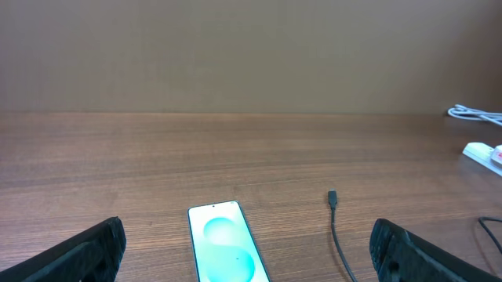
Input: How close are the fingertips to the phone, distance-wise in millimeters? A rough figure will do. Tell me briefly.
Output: 206 millimeters, roughly.
